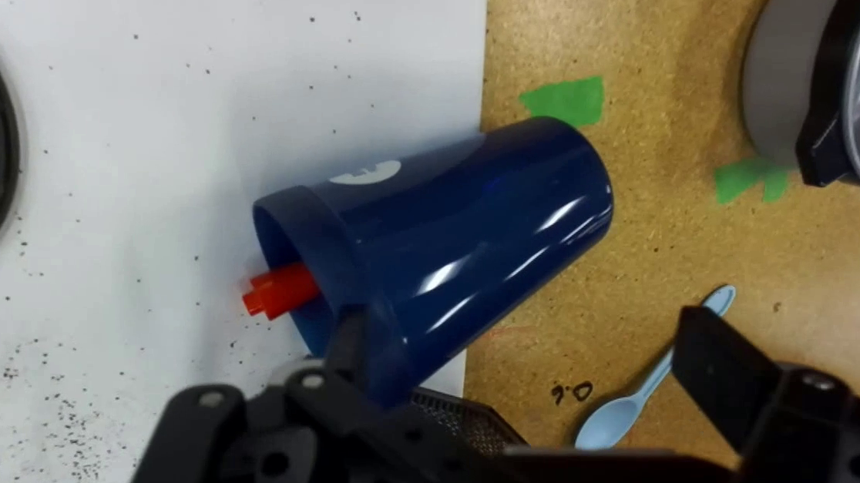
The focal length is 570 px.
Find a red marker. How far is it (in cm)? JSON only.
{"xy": [281, 290], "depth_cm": 19.9}
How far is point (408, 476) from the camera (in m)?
0.083
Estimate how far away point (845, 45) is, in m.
0.250
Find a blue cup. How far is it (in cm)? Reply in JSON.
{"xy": [451, 229], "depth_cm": 17.8}
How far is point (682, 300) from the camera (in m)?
0.338
